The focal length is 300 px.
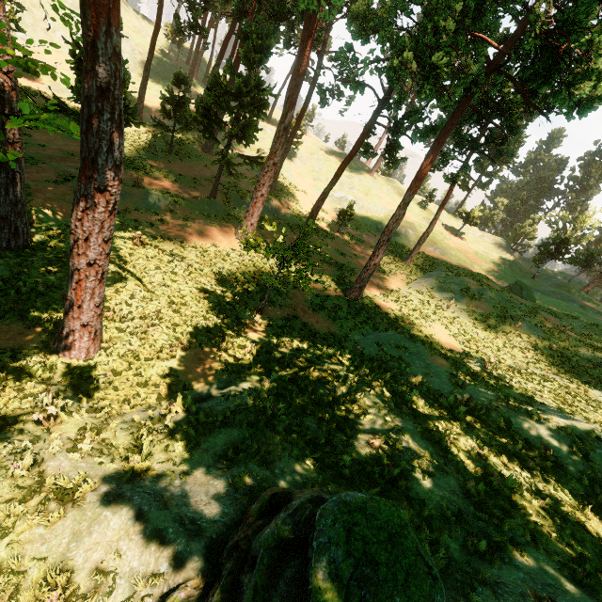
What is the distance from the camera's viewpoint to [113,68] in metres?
6.12

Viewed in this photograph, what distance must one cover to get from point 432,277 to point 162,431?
87.0 ft

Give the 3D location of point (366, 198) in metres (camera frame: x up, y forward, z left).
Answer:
(14.72, 43.03, -9.35)

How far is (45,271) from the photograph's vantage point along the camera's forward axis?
11.8 m

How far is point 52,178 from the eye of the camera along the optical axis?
16.8m

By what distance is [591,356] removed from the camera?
70.4ft

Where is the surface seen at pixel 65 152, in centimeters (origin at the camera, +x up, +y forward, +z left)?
(1011, 2053, 1607)

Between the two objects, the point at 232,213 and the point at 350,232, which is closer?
the point at 232,213

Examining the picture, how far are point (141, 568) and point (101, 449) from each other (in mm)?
3062

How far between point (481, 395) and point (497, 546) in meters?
6.56

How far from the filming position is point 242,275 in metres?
18.0

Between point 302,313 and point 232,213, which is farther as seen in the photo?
point 232,213

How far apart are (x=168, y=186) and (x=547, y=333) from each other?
30918 millimetres

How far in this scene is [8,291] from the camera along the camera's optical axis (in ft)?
34.3

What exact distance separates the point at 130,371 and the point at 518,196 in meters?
82.3

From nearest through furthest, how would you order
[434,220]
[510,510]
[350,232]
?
[510,510] → [434,220] → [350,232]

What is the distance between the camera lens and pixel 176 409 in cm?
830

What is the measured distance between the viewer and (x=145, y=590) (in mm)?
4379

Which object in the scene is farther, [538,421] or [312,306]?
[312,306]

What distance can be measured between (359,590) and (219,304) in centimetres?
1269

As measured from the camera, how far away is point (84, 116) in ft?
21.2

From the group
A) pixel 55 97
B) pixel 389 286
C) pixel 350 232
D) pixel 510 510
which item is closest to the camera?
pixel 510 510

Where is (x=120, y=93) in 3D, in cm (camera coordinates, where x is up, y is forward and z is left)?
(447, 648, 388)
